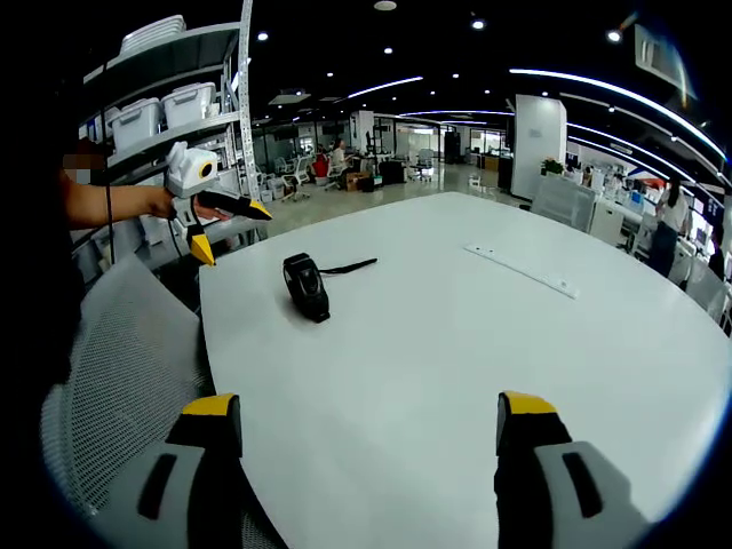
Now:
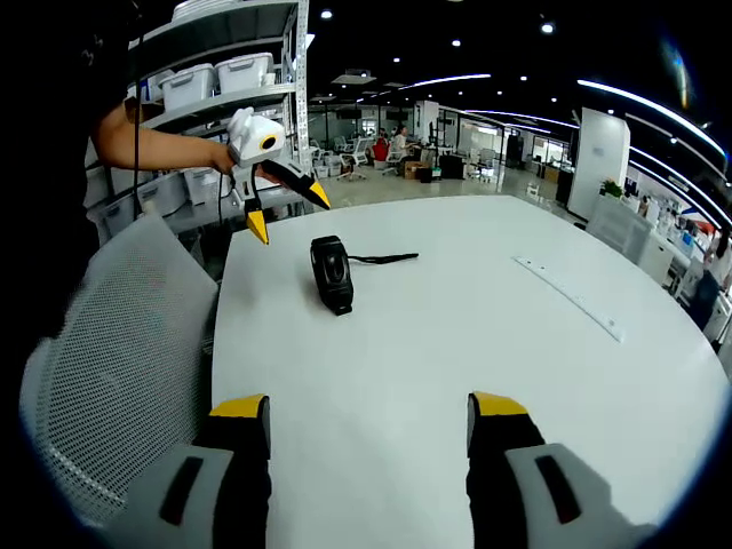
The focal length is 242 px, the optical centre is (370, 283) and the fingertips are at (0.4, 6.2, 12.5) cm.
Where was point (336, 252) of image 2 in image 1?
[309, 267]
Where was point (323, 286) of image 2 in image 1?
[300, 299]
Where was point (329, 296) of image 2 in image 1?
[308, 307]
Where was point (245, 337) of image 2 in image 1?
[239, 358]
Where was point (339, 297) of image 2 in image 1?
[317, 306]
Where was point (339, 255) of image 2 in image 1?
[311, 269]
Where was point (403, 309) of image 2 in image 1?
[374, 308]
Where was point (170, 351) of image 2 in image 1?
[172, 384]
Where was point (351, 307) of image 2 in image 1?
[329, 314]
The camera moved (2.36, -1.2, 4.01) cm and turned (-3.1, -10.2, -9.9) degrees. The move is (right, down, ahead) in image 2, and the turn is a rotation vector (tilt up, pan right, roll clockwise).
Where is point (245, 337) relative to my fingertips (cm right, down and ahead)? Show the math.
Match in image 1: (239, 358)
Lens distortion: too large to triangulate
Depth ≈ 28.9 cm
Right of the camera ≈ -16.9 cm
Down from the camera ≈ 7.4 cm
Offset = (right, down, depth) − fingertips = (-16.9, 7.4, 28.9) − (0.4, 6.2, 12.5) = (-17.3, 1.2, 16.4) cm
If I closed now, would that point be between the fingertips? no
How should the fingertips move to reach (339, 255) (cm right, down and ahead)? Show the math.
Match in image 1: (311, 269)
Lens distortion: small
With the camera's turn undone = (311, 269) rotated by (3.1, 10.2, 9.9) degrees = (359, 250)
Parallax in x = 359 − 339 = 20 px
Pixels from centre = 359 − 370 = -11 px
Depth = (focal length × move right − pixels from centre × move ahead) ÷ parallax = (242 × 2.36 − (-11) × 4.01) ÷ 20 = (571.12 − (-44.11)) ÷ 20 = 615.23 ÷ 20 = 30.8 cm
Right of the camera = (x − centre x) × depth ÷ focal length = (339 − 370) × 30.8 ÷ 242 = -3.9 cm
Down from the camera = (y − centre y) × depth ÷ focal length = (255 − 283) × 30.8 ÷ 242 = -3.6 cm
Offset = (right, down, depth) − fingertips = (-3.9, -3.6, 30.8) − (0.4, 6.2, 12.5) = (-4.3, -9.8, 18.3) cm
If I closed now, would that point be between the fingertips? no
